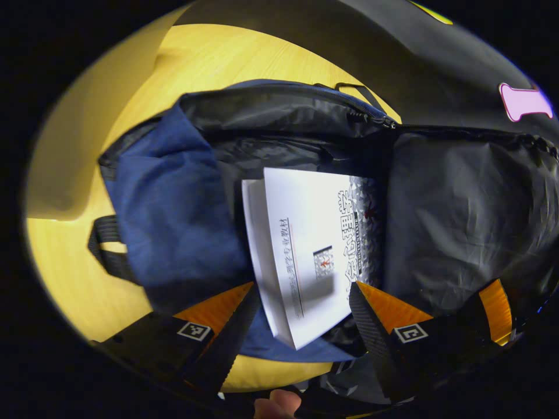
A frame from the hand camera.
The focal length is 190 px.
**What is the true 3D distance from the surface at column 253, row 283 to the surface at column 351, row 91, in centimetres? A rough figure will do.**
41

**Camera-wise, the surface at column 394, row 98 or the surface at column 253, row 283, which is closer?**
surface at column 253, row 283

**Now find how far the surface at column 172, row 253 is from the surface at column 394, row 98. Report lengths in centimetres. A rough figure will do.**
50

**The surface at column 400, row 323 and the surface at column 351, row 91: which one is nearer to the camera?**
surface at column 400, row 323

